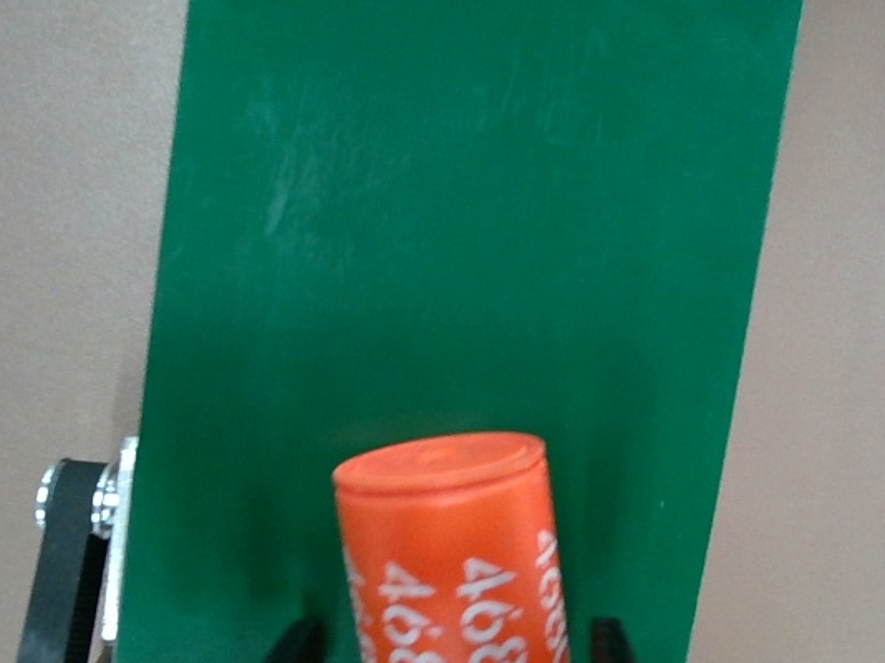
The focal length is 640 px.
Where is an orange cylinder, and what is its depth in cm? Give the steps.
Pixel: (444, 514)
Edges: (359, 633), (563, 608)
Span in pixels = √((563 − 359)² + (633 − 608)²) = 206 px
True span ≈ 4.2 cm
Distance from the camera = focal length × true span ÷ span in pixels = 640 × 4.2 ÷ 206 = 13.0 cm
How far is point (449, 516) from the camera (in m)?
0.119
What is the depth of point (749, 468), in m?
0.272
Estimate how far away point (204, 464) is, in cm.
14.7
